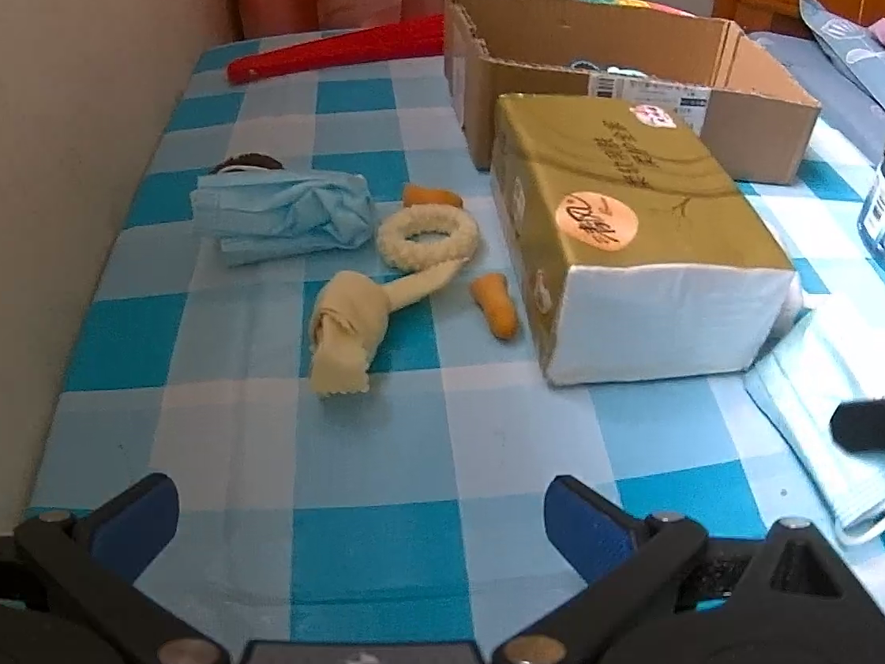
can see the knotted beige cloth strip = Yes.
gold-wrapped tissue pack (x, y) = (629, 223)
depth of the red folded fan (inches) = 17
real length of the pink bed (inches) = No pink bed in view.
the crumpled blue face mask long side (inches) = 3
